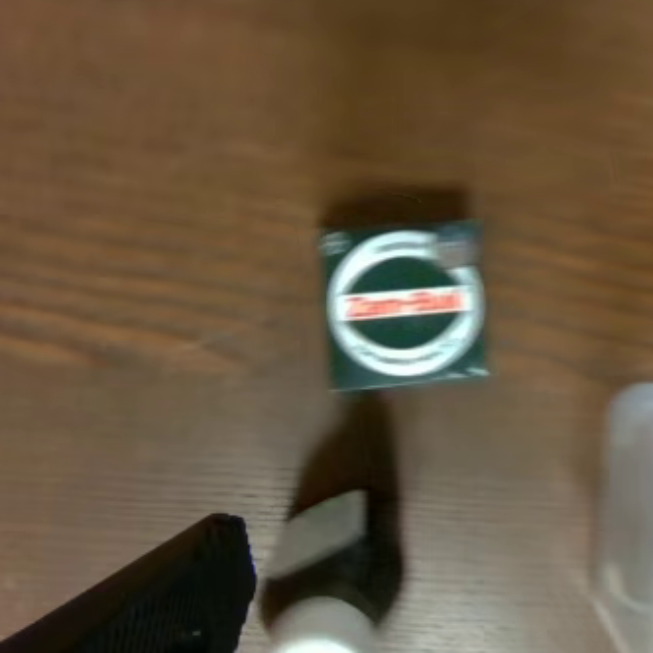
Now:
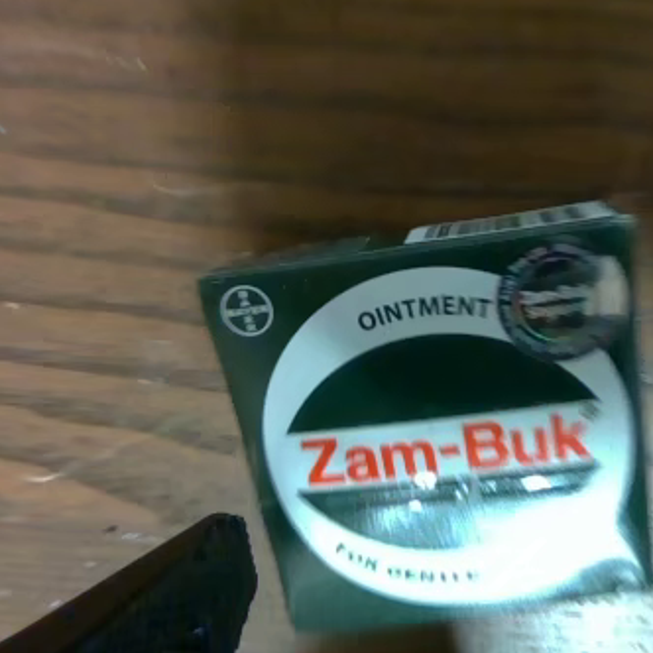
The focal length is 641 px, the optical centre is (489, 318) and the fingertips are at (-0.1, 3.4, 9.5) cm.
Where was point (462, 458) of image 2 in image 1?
[412, 306]
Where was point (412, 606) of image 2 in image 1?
[387, 376]
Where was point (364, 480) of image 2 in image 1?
[370, 315]
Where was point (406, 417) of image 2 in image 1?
[389, 289]
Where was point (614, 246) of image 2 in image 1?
[474, 230]
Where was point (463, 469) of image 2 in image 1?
[412, 311]
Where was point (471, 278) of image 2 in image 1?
[420, 236]
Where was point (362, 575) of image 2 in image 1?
[366, 360]
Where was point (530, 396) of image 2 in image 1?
[439, 282]
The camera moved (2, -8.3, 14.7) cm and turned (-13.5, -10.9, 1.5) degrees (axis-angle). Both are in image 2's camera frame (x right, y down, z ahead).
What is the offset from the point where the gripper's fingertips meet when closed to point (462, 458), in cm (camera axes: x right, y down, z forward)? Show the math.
In image 1: (412, 306)
Lens distortion: small
Without the rotation = (412, 306) rotated by (13.5, 10.9, -1.5) degrees = (532, 152)
Disparity in y = 152 - 458 = -306 px
Pixels from centre = 152 - 318 = -166 px
Depth = (focal length · move down - pixels from centre · move ahead) / disparity = (641 · (-8.3) - (-166) · 14.7) / (-306) = (-5320.3 - (-2440.2)) / (-306) = -2880.1 / (-306) = 9.4 cm
Right of the camera = (x - centre x) · depth / focal length = (462 - 489) · 9.4 / 641 = -0.4 cm
Down from the camera = (y - centre y) · depth / focal length = (458 - 318) · 9.4 / 641 = 2.1 cm
From the fingertips = (right, down, depth) - fingertips = (-0.4, 2.1, 9.4) - (-0.1, 3.4, 9.5) = (-0.3, -1.3, -0.1) cm
Is that point where the fingertips would close? maybe
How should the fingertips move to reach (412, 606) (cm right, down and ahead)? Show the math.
In image 1: (387, 376)
Lens distortion: small
Without the rotation = (387, 376) rotated by (13.5, 10.9, -1.5) degrees = (510, 225)
Disparity in y = 225 - 606 = -381 px
Pixels from centre = 225 - 318 = -93 px
Depth = (focal length · move down - pixels from centre · move ahead) / disparity = (641 · (-8.3) - (-93) · 14.7) / (-381) = (-5320.3 - (-1367.1)) / (-381) = -3953.2 / (-381) = 10.4 cm
Right of the camera = (x - centre x) · depth / focal length = (412 - 489) · 10.4 / 641 = -1.2 cm
Down from the camera = (y - centre y) · depth / focal length = (606 - 318) · 10.4 / 641 = 4.7 cm
From the fingertips = (right, down, depth) - fingertips = (-1.2, 4.7, 10.4) - (-0.1, 3.4, 9.5) = (-1.1, 1.3, 0.9) cm
Is that point where the fingertips would close? maybe
